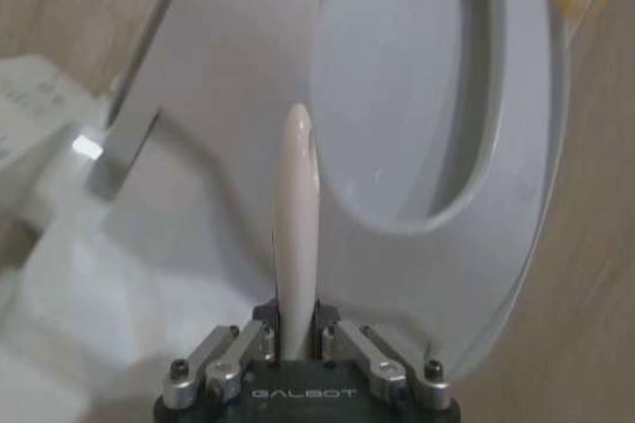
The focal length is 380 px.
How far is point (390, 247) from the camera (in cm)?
31.7
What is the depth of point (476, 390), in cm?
69.0
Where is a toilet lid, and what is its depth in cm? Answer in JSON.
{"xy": [418, 47], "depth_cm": 40.2}
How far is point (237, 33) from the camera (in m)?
0.26
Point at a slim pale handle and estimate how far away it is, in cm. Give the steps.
Pixel: (298, 187)
Opposite edges: (275, 231), (318, 232)
Size in the image = √((318 - 275)² + (232 - 231)²) = 43 px
Actual size ≈ 1.9 cm
Depth = focal length × actual size / size in the image = 380 × 1.9 / 43 = 16.8 cm
